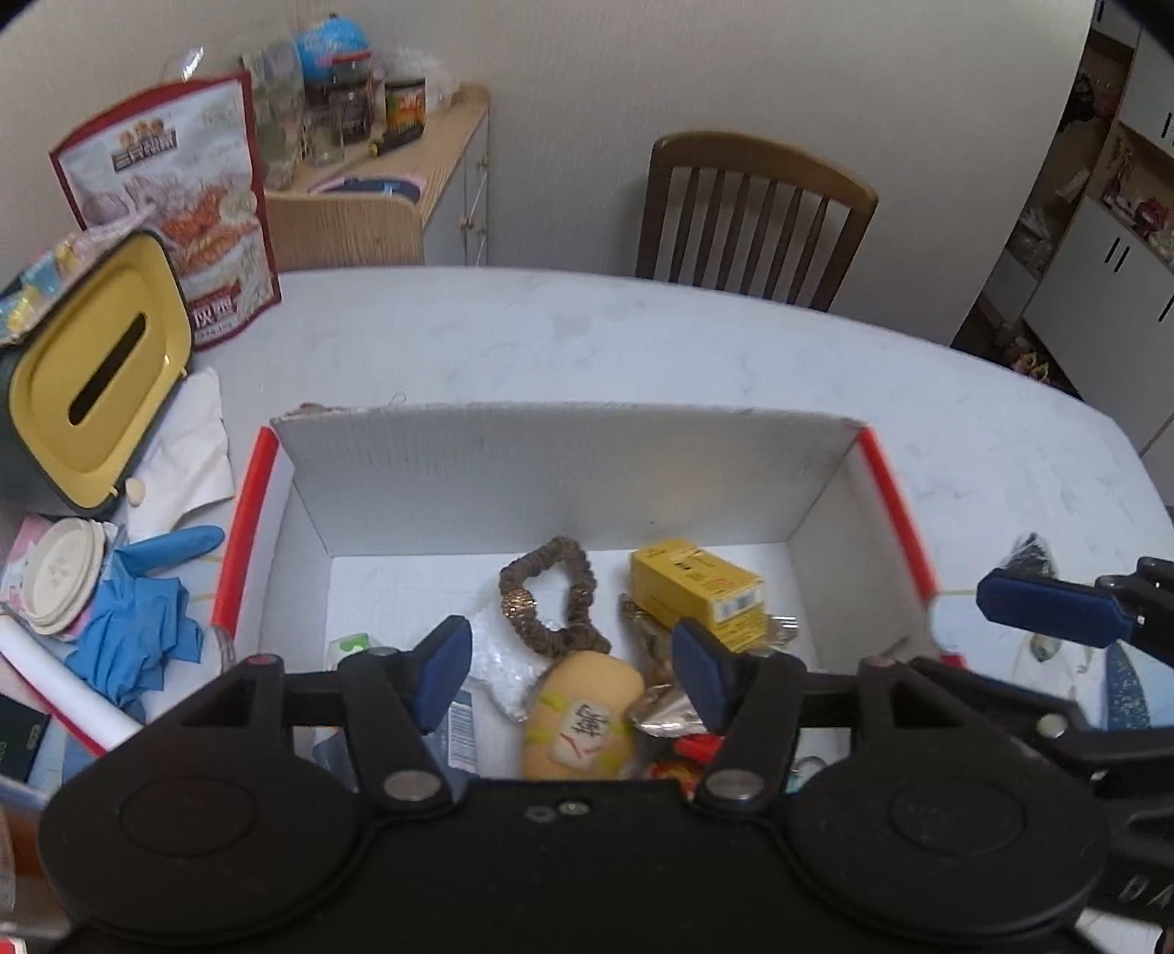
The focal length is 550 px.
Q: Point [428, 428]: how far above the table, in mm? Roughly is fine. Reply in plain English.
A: Measured up from the table, point [428, 428] is at 97 mm.
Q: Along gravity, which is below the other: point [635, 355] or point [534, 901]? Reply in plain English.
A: The one that's lower is point [635, 355].
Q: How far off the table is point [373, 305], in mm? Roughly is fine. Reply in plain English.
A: Relative to the table, the height of point [373, 305] is 0 mm.
